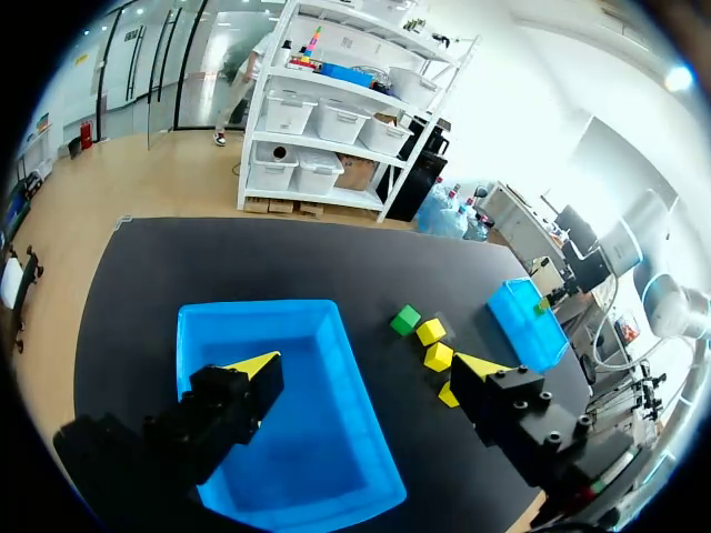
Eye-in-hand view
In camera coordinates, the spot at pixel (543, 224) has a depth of seven feet.
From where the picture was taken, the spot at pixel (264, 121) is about four feet away.
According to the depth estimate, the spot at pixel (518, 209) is nine feet from the camera.
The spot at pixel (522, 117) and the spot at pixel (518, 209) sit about four feet from each other.
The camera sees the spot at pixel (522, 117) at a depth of six feet.
